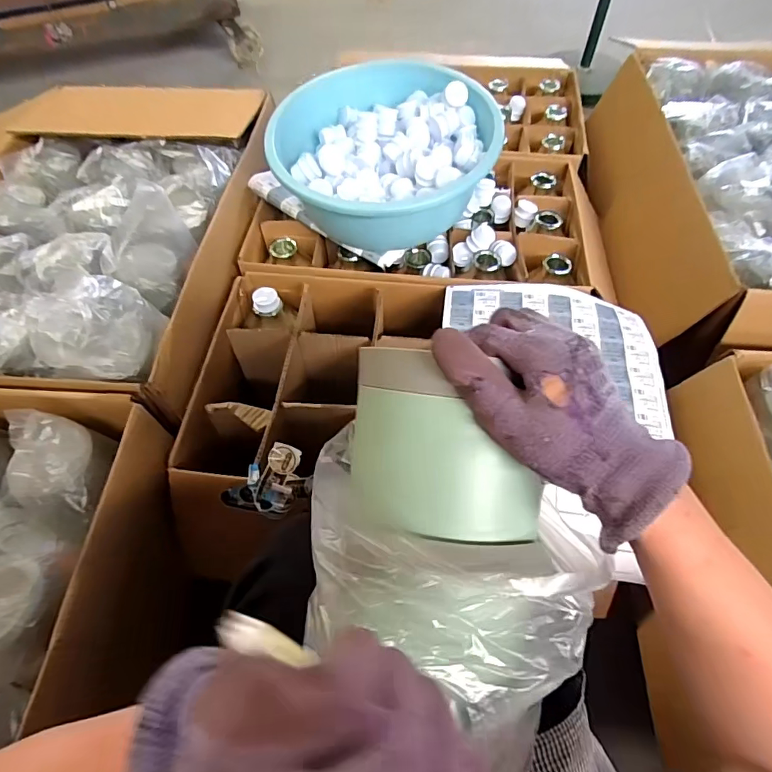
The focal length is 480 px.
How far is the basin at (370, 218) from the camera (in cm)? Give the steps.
Opposite edges: (263, 149), (502, 149)
Physical span ≈ 40.0 cm
Span in the image = 502 − 263 = 239 px
Depth = focal length × physical span / span in the image = 480 × 40.0 / 239 = 80.3 cm
